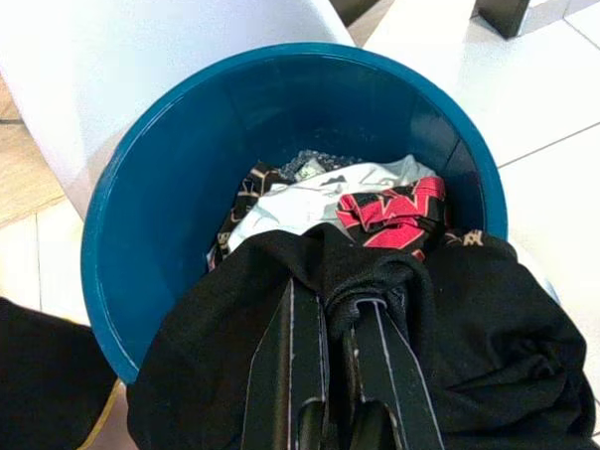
Need depth of the white garment near (314, 201) from the camera.
A: 402 millimeters
B: 185 millimeters
Answer: A: 402 millimeters
Tell me which of the surface at (343, 213) and the surface at (101, 232) is more distant from the lens.
A: the surface at (101, 232)
B: the surface at (343, 213)
Answer: B: the surface at (343, 213)
Out of the surface at (267, 15) and the surface at (108, 326), which one is the farther away?
A: the surface at (267, 15)
B: the surface at (108, 326)
Answer: A: the surface at (267, 15)
Would the surface at (395, 171) be more than 900 millimeters from the camera in this shot?
A: Yes
B: No
Answer: B: No
